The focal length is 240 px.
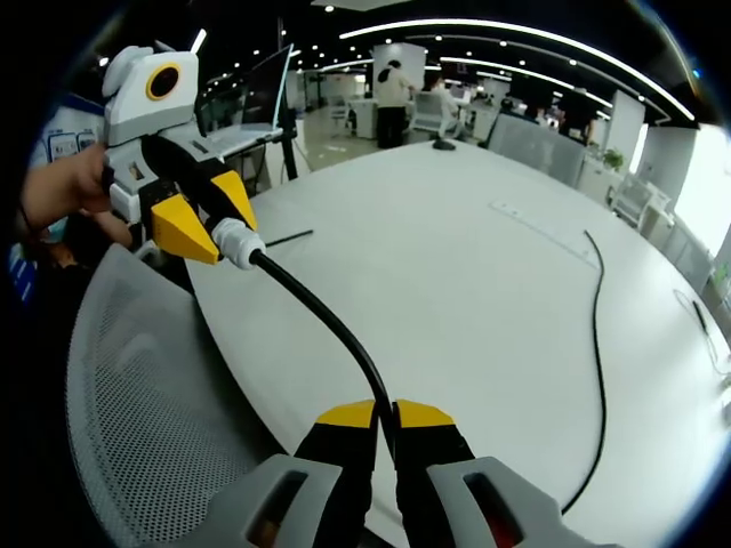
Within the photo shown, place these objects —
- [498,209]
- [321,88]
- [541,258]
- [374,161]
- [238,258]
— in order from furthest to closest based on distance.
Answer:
[321,88], [374,161], [498,209], [541,258], [238,258]

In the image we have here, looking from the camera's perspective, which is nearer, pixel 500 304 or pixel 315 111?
pixel 500 304

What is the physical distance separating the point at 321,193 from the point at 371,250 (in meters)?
0.249

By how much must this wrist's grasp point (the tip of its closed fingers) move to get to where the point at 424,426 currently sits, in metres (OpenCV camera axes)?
(0.014, -0.009, -0.048)

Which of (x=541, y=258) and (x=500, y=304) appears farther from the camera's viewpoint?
(x=541, y=258)

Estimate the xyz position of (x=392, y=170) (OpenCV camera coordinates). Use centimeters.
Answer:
(4.4, -32.5, 63.6)

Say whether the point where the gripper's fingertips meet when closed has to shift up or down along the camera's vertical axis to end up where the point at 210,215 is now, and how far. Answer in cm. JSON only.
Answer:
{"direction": "up", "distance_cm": 10.6}

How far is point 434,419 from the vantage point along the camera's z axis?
81mm

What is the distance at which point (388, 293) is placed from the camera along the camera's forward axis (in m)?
0.313

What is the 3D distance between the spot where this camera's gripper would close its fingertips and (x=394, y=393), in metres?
0.107

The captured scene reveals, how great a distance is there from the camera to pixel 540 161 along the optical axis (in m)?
0.804

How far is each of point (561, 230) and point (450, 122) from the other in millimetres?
2808

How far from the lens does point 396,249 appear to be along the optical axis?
379mm

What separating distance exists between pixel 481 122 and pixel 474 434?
576.0 centimetres

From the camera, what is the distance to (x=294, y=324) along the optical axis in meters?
0.277

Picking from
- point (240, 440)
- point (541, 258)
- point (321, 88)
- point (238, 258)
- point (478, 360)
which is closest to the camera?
point (238, 258)

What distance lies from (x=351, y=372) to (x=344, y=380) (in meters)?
0.011

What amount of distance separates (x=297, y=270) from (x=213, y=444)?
26.3 cm

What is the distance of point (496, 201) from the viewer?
52.6cm

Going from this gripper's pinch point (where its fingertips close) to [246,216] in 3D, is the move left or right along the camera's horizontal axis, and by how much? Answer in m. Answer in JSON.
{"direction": "left", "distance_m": 0.079}

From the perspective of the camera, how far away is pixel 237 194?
122mm

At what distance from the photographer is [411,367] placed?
242 mm

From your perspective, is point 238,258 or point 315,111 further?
point 315,111

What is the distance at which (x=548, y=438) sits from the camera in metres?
0.168

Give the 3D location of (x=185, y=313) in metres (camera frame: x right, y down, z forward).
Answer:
(-0.281, 0.043, 0.272)

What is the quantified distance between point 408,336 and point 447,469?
22.1cm

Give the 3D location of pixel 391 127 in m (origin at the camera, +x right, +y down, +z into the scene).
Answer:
(0.214, -2.333, 3.040)
